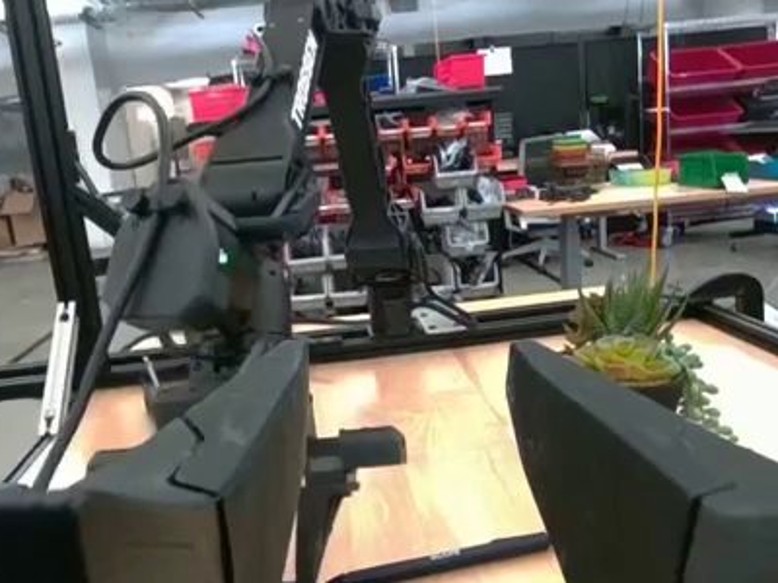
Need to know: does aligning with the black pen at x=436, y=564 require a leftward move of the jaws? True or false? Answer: false
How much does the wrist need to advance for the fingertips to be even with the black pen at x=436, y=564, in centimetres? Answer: 18.7 cm
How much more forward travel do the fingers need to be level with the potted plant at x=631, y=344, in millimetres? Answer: 329 mm
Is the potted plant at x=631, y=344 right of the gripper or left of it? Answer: right
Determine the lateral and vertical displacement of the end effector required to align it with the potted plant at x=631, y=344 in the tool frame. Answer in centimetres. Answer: right 20.4 cm, down 17.4 cm
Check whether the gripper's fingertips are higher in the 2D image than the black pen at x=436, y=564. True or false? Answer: true
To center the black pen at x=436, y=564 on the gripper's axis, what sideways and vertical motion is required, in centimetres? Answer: right 4.1 cm, down 24.3 cm
